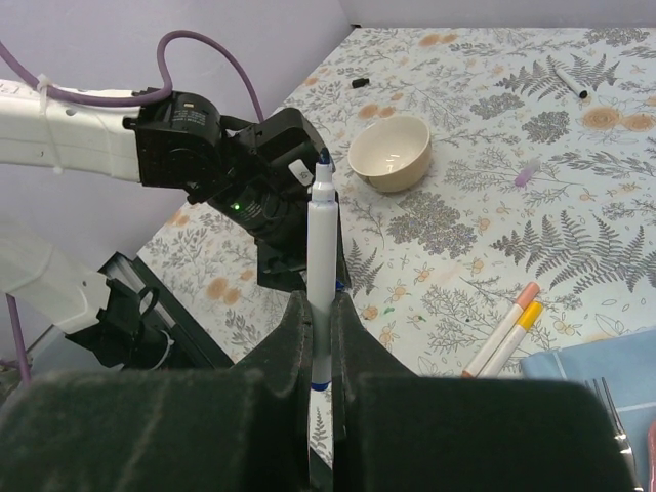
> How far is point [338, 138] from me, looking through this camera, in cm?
Depth: 71.2 centimetres.
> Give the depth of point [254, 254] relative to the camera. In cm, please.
Somewhere near 63.3 centimetres.
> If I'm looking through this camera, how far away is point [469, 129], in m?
0.584 metres or so.
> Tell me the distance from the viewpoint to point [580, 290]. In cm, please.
Its depth is about 39.4 centimetres.
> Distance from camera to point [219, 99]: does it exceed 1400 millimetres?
No.
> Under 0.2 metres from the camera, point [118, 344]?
No.
